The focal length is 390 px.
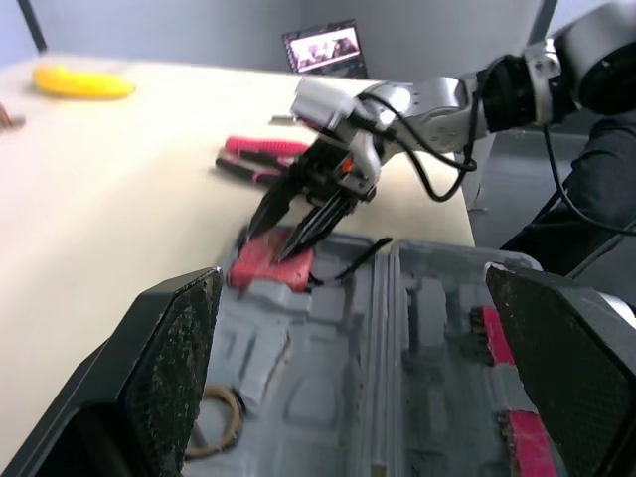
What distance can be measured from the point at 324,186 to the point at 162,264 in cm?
14.1

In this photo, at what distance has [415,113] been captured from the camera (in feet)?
1.040

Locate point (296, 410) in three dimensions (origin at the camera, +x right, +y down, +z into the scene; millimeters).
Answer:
(-15, 91, 214)

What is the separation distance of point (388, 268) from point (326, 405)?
4.60 inches

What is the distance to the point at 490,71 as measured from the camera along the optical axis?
1.015 ft

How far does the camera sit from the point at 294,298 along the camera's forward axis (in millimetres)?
277

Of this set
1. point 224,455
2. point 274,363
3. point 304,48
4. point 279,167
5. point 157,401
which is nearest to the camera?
point 157,401

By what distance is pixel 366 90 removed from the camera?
0.320 m

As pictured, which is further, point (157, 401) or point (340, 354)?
point (340, 354)

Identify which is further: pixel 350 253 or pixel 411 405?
pixel 350 253

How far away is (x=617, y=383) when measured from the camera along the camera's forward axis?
0.060 meters

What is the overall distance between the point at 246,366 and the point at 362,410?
7.0cm

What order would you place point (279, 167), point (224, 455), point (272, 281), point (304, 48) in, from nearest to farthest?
point (224, 455)
point (272, 281)
point (279, 167)
point (304, 48)

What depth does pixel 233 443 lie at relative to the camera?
197 mm

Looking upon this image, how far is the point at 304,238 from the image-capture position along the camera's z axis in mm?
310

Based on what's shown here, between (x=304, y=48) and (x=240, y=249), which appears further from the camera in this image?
(x=304, y=48)

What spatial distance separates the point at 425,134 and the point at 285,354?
0.208 meters

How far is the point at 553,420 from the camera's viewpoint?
0.253 feet

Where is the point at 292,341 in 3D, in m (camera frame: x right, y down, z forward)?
(-0.020, 0.062, 0.250)

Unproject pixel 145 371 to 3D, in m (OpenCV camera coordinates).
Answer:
(-0.028, 0.020, 0.061)

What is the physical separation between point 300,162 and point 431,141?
111mm

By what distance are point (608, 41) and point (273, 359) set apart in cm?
30.4

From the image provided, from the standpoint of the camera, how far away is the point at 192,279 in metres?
0.087
